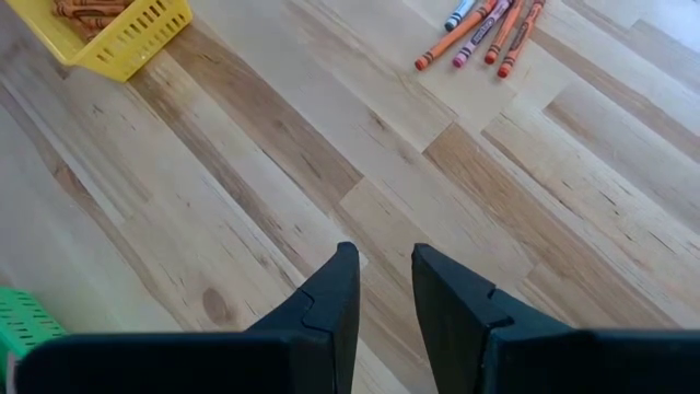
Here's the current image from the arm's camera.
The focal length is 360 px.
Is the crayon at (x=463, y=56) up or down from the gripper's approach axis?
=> up
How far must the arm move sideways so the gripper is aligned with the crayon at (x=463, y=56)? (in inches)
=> 3.0 inches right
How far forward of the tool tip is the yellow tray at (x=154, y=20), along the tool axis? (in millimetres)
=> approx. 230 millimetres
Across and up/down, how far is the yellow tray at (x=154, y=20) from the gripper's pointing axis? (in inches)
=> 7.1 inches left, 3.6 inches up
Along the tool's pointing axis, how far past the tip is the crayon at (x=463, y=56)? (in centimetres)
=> approx. 21.4 centimetres
